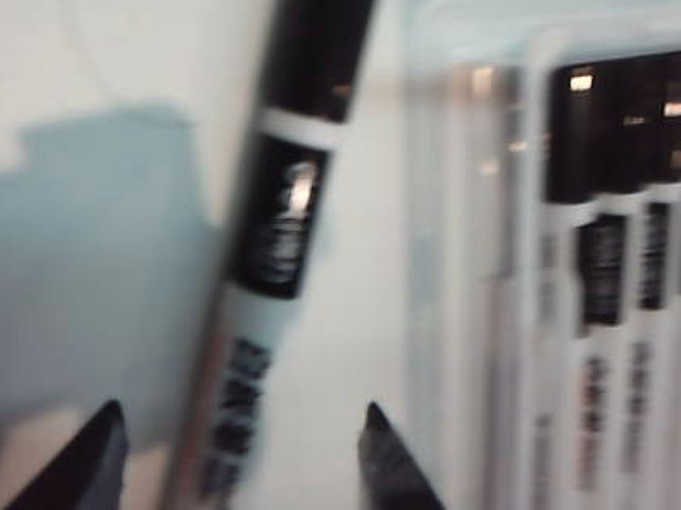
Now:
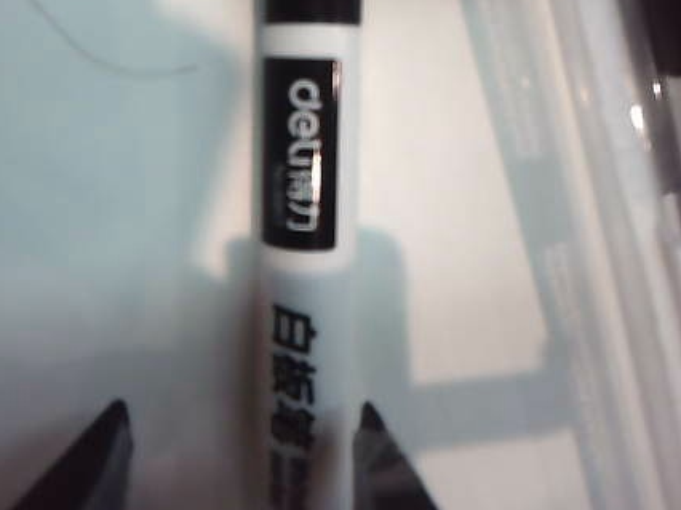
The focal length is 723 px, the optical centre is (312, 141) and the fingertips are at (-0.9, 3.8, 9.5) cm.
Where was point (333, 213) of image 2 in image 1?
[300, 271]
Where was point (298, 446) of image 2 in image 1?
[234, 455]
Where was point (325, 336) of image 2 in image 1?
[275, 367]
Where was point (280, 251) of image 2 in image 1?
[251, 295]
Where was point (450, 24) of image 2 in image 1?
[391, 125]
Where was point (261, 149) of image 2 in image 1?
[243, 206]
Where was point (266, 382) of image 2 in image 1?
[213, 400]
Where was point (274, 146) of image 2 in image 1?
[261, 210]
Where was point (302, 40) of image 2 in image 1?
[301, 130]
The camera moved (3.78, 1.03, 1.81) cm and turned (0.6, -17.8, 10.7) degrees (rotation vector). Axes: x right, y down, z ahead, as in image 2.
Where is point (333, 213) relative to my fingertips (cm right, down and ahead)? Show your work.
Match in image 1: (300, 271)
Lens distortion: small
Without the rotation = (300, 271) rotated by (-0.6, 17.8, -10.7) degrees = (557, 264)
Shift in x = 557 - 333 = 224 px
Pixels from centre = 557 - 312 = 245 px
Depth = (focal length * move right - pixels from centre * move ahead) / shift = (723 * 3.78 - 245 * 1.81) / 224 = (2732.94 - 443.45) / 224 = 2289.49 / 224 = 10.2 cm
Right of the camera = (x - centre x) * depth / focal length = (333 - 312) * 10.2 / 723 = 0.3 cm
Down from the camera = (y - centre y) * depth / focal length = (213 - 141) * 10.2 / 723 = 1.0 cm
From the fingertips = (right, down, depth) - fingertips = (0.3, 1.0, 10.2) - (-0.9, 3.8, 9.5) = (1.2, -2.8, 0.7) cm
If I closed now, would that point be between the fingertips? no
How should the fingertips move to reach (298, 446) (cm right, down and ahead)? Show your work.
Match in image 1: (234, 455)
Lens distortion: small
Without the rotation = (234, 455) rotated by (-0.6, 17.8, -10.7) degrees = (523, 461)
Shift in x = 523 - 298 = 225 px
Pixels from centre = 523 - 312 = 211 px
Depth = (focal length * move right - pixels from centre * move ahead) / shift = (723 * 3.78 - 211 * 1.81) / 225 = (2732.94 - 381.91) / 225 = 2351.03 / 225 = 10.4 cm
Right of the camera = (x - centre x) * depth / focal length = (298 - 312) * 10.4 / 723 = -0.2 cm
Down from the camera = (y - centre y) * depth / focal length = (446 - 141) * 10.4 / 723 = 4.4 cm
From the fingertips = (right, down, depth) - fingertips = (-0.2, 4.4, 10.4) - (-0.9, 3.8, 9.5) = (0.7, 0.6, 0.9) cm
If I closed now, would that point be between the fingertips? maybe
